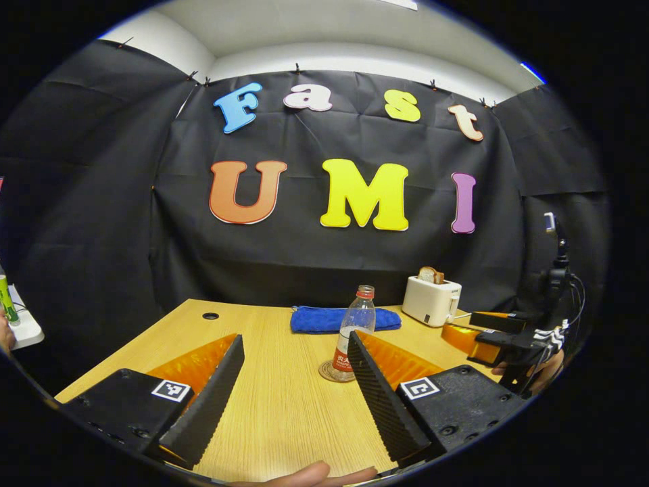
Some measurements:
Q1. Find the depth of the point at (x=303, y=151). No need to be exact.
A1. 78 centimeters

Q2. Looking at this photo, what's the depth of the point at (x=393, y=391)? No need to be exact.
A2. 7 centimeters

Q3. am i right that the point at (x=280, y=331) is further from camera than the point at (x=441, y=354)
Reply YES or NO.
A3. YES

